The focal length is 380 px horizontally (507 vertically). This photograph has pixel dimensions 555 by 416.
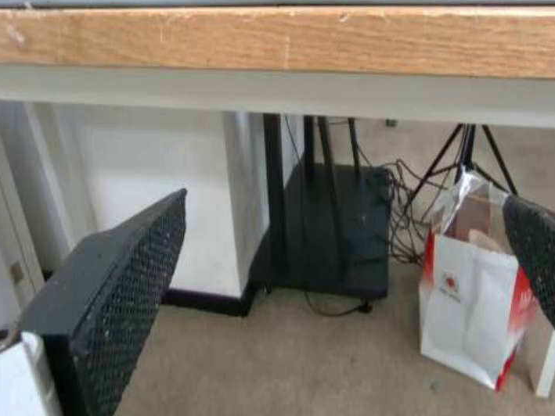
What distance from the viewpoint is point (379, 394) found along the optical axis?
3.227ft

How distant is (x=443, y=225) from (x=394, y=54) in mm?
933

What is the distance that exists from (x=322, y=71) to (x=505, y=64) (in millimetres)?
83

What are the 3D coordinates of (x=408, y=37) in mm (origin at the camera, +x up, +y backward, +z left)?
(59, -168, -60)

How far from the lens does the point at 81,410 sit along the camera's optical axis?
0.246 feet

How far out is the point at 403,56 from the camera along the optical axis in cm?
17.2

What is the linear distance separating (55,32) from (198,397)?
934 mm

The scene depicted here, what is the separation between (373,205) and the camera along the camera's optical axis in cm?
139.1

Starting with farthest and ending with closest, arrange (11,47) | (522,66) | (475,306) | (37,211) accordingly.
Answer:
(37,211), (475,306), (11,47), (522,66)

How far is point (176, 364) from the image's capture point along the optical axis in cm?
111.5

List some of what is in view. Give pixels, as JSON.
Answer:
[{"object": "black stand", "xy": [326, 224]}]

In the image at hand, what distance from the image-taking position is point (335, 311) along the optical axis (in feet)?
3.852

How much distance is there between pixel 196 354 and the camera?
112.9cm

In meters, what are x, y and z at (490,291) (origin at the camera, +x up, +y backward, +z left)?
(-0.149, -0.865, -0.503)

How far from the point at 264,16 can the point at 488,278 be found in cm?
86.3

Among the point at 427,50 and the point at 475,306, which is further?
the point at 475,306

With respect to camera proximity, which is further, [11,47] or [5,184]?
[5,184]

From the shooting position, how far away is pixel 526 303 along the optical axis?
0.867 m
